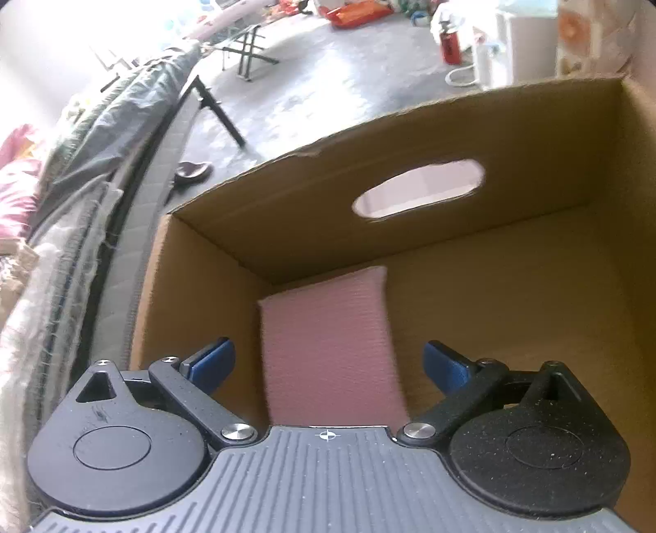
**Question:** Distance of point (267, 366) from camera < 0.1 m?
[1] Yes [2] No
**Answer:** 2

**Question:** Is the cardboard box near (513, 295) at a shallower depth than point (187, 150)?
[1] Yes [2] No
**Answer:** 1

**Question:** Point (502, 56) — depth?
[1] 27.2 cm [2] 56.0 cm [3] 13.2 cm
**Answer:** 2

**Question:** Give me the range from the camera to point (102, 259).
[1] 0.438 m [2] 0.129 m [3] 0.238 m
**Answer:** 1

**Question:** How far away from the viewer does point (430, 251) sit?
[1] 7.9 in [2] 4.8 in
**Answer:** 1

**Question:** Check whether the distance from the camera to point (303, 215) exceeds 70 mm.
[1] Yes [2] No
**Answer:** 1

